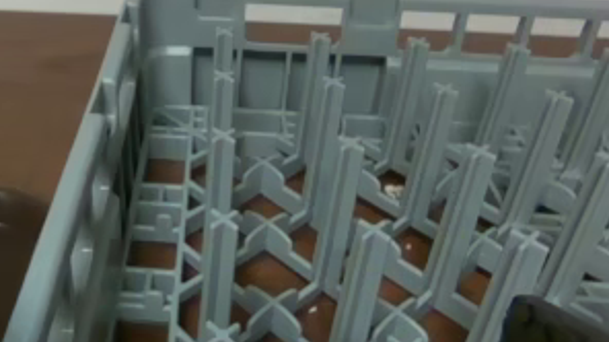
Compute the depth of the spot at (54, 233) in camera coordinates. In centimetres, please. Roughly is fine. Answer in a sentence.
Answer:
The depth is 20 centimeters.
70 centimeters — is the spot at (342, 194) closer than that to the camera? Answer yes or no.
Answer:
Yes.
What is the Euclidean distance between the spot at (9, 114) and the spot at (581, 223) (centimetres)? Roughly is fine. Tell me briefly.
Answer:
Best guess: 34 centimeters.
How much distance lies between the spot at (219, 54) and the spot at (342, 194), point to point (centimetres)? Roughly is fine. Answer in a sentence.
Answer:
It comes to 14 centimeters.
